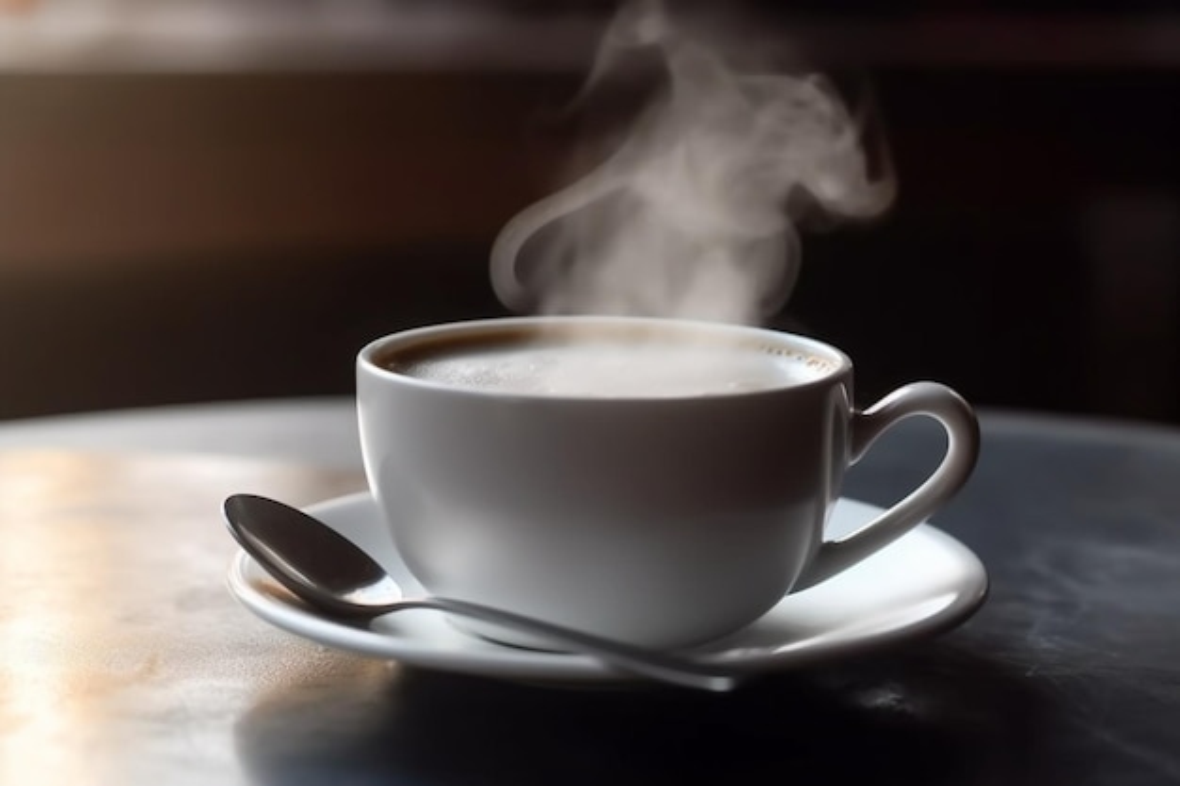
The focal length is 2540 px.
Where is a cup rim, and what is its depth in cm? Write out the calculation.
Position in the image: (606, 323)
Opposite edges: (360, 349), (851, 360)
Span in the image = √((851 - 360)² + (360 - 349)²) = 491 px
Real span ≈ 10.1 cm
Depth = focal length · real span / span in the image = 2540 · 10.1 / 491 = 52.2 cm
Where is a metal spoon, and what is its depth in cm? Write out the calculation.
Position in the image: (379, 592)
Opposite edges: (229, 524), (734, 687)
Span in the image = √((734 - 229)² + (687 - 524)²) = 531 px
Real span ≈ 10.2 cm
Depth = focal length · real span / span in the image = 2540 · 10.2 / 531 = 48.8 cm
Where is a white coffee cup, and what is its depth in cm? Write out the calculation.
Position in the image: (628, 464)
Opposite edges: (362, 447), (962, 481)
Span in the image = √((962 - 362)² + (481 - 447)²) = 601 px
Real span ≈ 11.1 cm
Depth = focal length · real span / span in the image = 2540 · 11.1 / 601 = 46.9 cm
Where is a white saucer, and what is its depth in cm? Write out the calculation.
Position in the image: (771, 641)
Opposite edges: (257, 613), (981, 602)
Span in the image = √((981 - 257)² + (613 - 602)²) = 724 px
Real span ≈ 13.7 cm
Depth = focal length · real span / span in the image = 2540 · 13.7 / 724 = 48.1 cm
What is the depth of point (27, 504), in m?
0.59
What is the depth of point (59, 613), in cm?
49.8
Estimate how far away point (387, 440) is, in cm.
48.0
